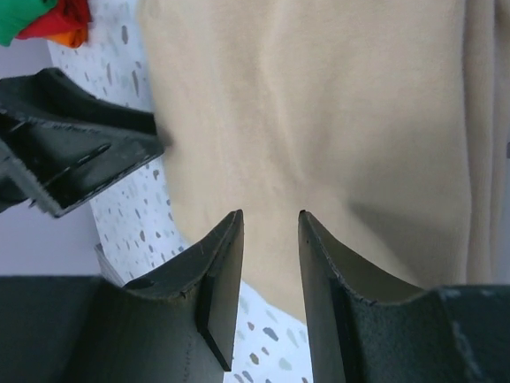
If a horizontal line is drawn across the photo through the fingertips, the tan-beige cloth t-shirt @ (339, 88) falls above it.
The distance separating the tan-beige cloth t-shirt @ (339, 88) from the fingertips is 0.061 meters.
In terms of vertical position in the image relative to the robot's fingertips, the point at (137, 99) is further up.
